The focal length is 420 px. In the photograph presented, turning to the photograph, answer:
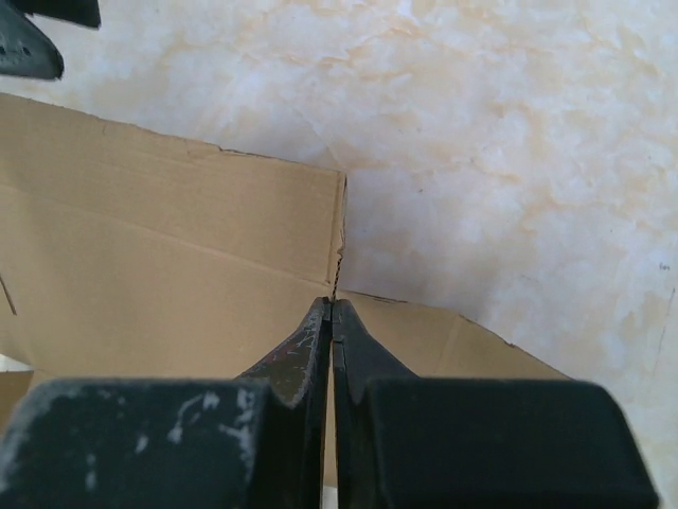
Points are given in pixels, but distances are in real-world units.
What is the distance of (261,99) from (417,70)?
0.136 meters

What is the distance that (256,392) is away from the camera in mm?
34

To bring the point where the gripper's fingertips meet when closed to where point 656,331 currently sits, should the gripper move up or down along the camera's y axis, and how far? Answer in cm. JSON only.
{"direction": "down", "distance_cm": 3.1}

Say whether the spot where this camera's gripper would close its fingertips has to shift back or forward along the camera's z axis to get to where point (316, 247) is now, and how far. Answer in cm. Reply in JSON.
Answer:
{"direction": "forward", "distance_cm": 4.4}

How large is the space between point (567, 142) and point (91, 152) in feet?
1.055

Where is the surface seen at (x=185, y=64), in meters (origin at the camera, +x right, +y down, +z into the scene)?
(-0.141, -0.179, 0.380)

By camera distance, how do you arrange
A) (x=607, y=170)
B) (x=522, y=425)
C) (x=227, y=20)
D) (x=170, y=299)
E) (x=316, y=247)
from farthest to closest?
(x=227, y=20)
(x=607, y=170)
(x=170, y=299)
(x=316, y=247)
(x=522, y=425)

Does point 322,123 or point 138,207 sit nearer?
point 138,207

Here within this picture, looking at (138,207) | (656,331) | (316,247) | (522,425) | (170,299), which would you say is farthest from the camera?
(656,331)

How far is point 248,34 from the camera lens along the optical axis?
374mm

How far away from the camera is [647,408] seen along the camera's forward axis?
0.281 metres

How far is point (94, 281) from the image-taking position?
0.260 meters

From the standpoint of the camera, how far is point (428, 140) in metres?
0.333

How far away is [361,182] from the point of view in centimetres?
33.6

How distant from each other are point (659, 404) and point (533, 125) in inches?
8.58

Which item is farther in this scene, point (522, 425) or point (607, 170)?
point (607, 170)

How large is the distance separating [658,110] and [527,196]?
0.383 feet

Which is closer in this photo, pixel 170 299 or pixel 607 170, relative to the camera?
pixel 170 299

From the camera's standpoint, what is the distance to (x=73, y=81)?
396mm

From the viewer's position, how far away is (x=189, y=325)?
9.67 inches

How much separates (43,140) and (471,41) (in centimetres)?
31.5

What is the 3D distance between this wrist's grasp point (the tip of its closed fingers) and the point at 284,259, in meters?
0.061

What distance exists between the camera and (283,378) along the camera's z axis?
0.261ft

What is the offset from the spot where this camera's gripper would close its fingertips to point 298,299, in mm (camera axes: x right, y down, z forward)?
(-17, 1, 61)

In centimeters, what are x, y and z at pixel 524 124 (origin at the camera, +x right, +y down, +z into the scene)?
(14.6, -10.4, 32.3)

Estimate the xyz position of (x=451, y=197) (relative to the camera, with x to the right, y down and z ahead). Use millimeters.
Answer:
(88, -47, 323)

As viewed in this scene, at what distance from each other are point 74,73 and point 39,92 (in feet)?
0.131
